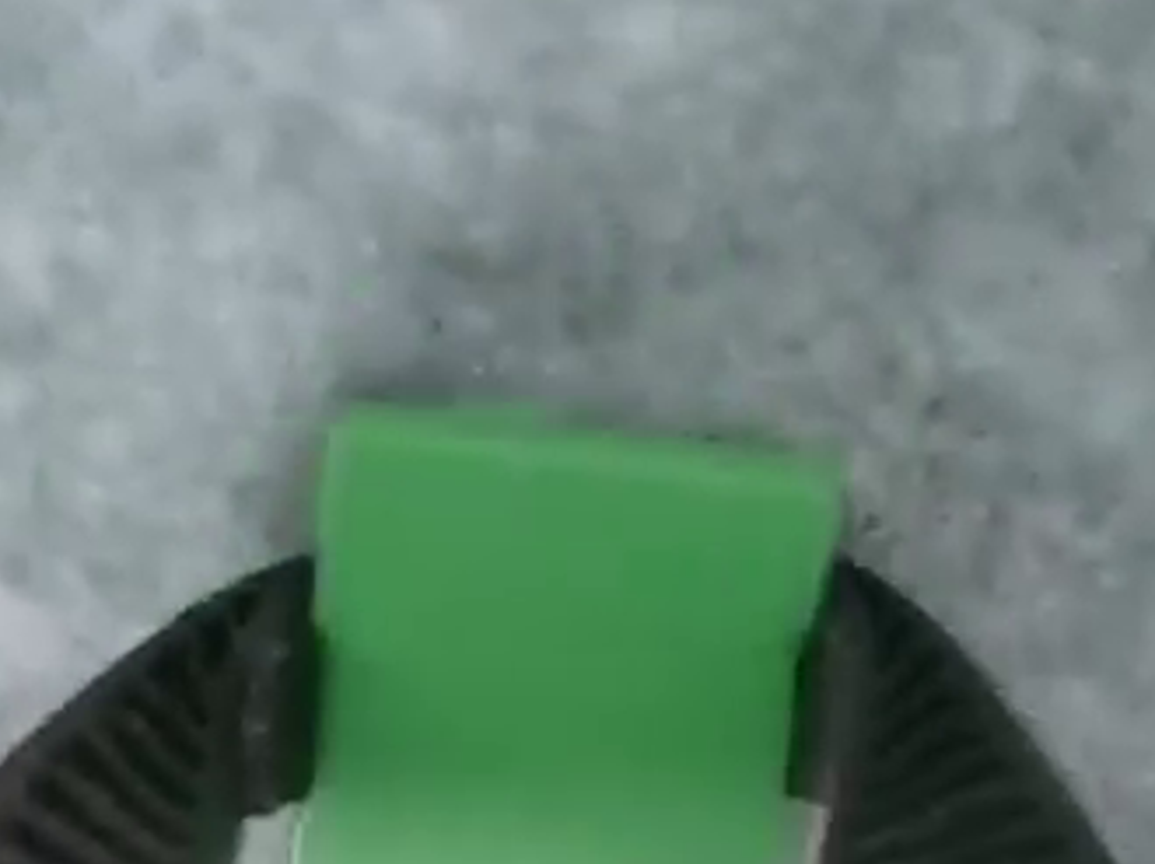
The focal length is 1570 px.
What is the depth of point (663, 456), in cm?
10.3
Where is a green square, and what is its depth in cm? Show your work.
Location: (561, 617)
Edges: (322, 641), (792, 693)
Size in pixels = √((792 − 322)² + (693 − 641)²) = 473 px
Actual size ≈ 3.2 cm
Distance = focal length × actual size ÷ size in pixels = 1570 × 3.2 ÷ 473 = 10.6 cm
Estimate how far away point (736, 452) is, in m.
0.105
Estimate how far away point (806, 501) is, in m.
0.102
